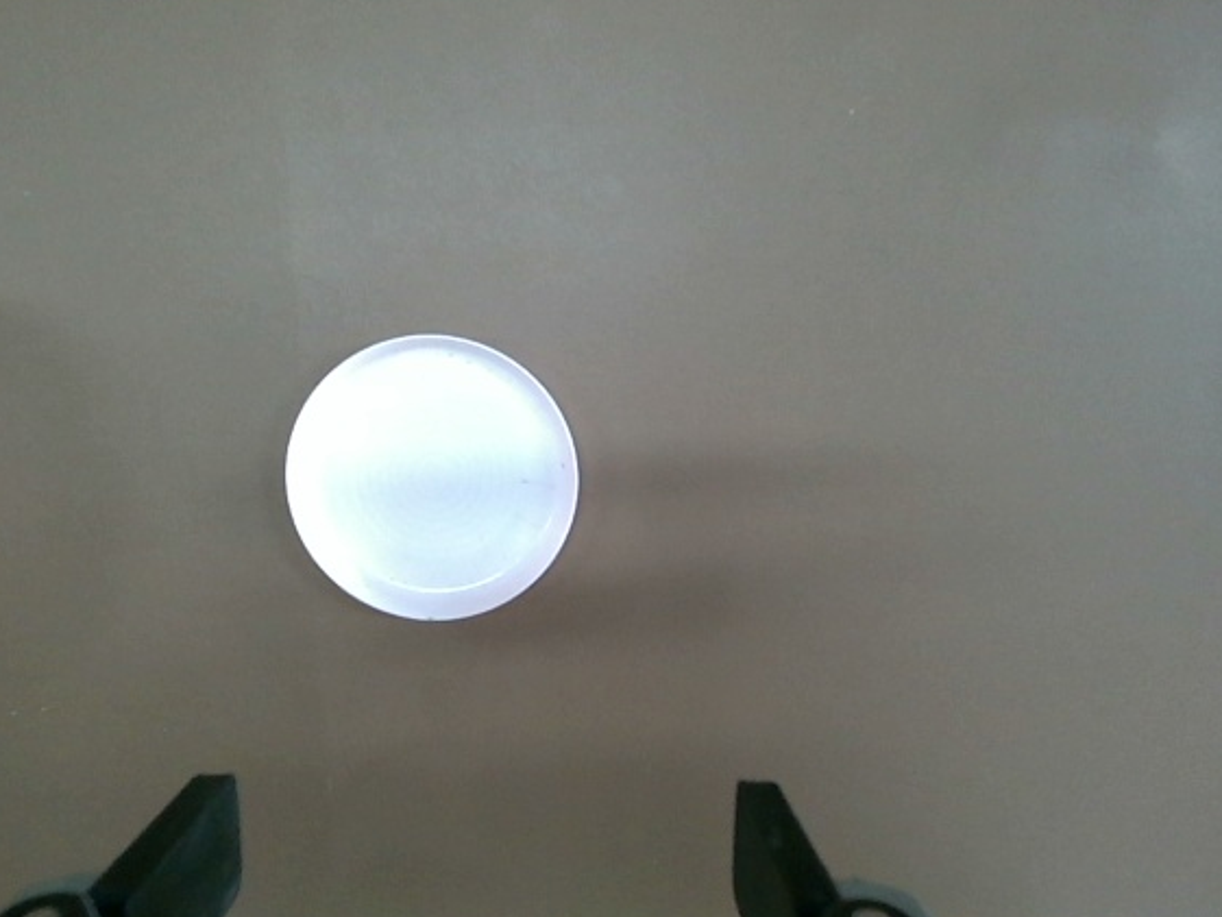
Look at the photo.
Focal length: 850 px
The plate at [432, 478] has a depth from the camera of 21.7 in.
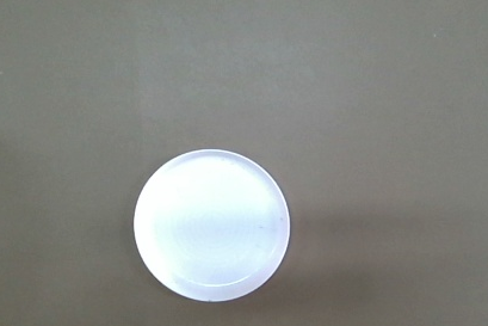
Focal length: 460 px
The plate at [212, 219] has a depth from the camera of 22.3 in.
